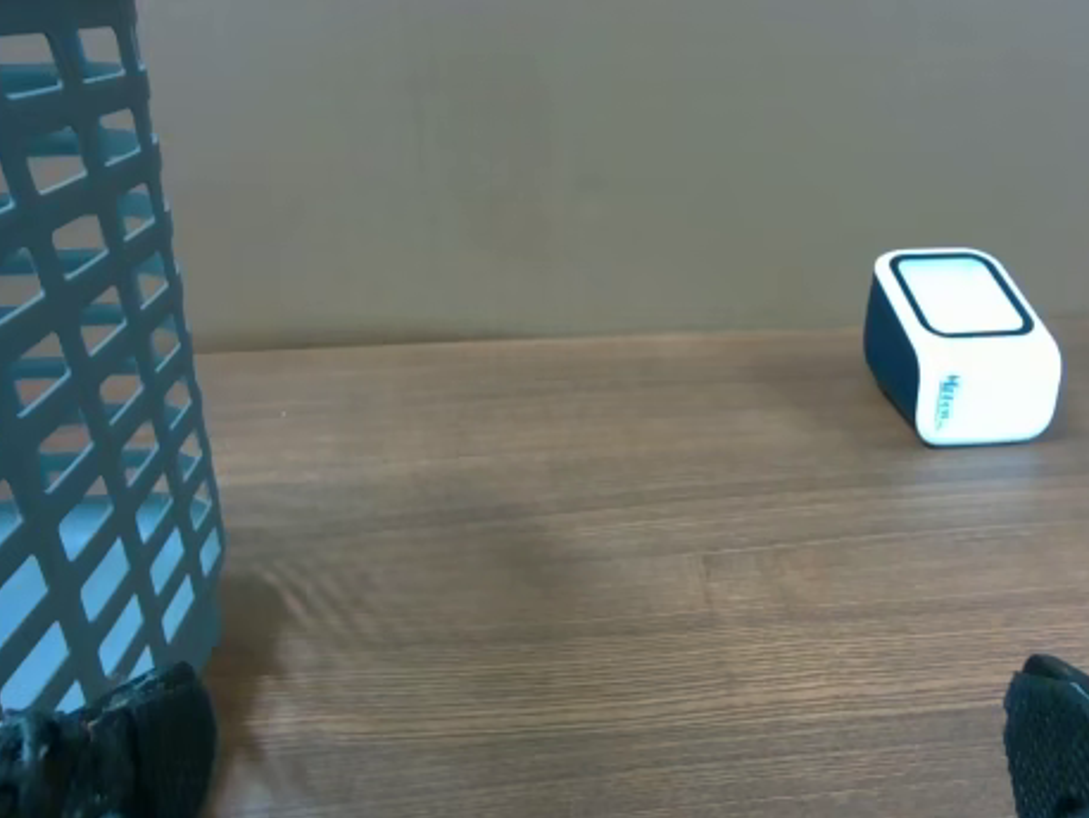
Give your best guess for how wide the small white box is.
a. 5.5 centimetres
b. 11.5 centimetres
Answer: b. 11.5 centimetres
